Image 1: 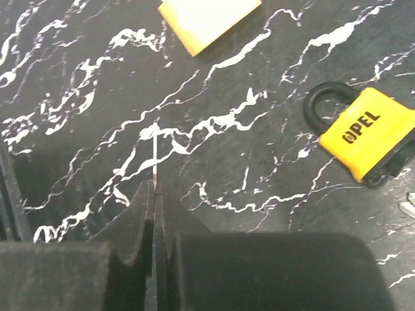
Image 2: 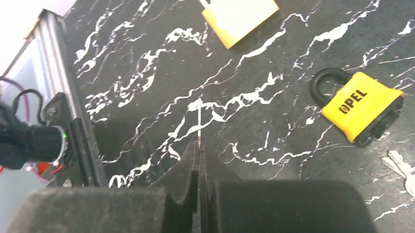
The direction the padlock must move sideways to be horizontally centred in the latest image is left.
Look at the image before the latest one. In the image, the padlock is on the right.
